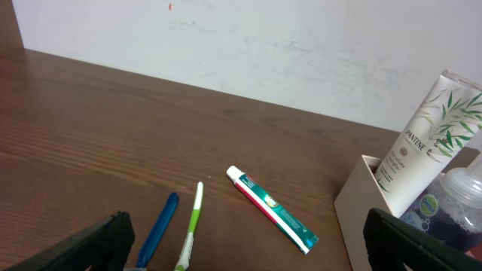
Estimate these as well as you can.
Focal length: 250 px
the toothpaste tube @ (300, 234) left-right relation to gripper: right
camera range to the toothpaste tube: 0.286 metres
the white cap @ (235, 173) horizontal offset from tool tip: 0.010 metres to the left
forward reach from the jaw tips to the white cap @ (235, 173): 0.212 metres
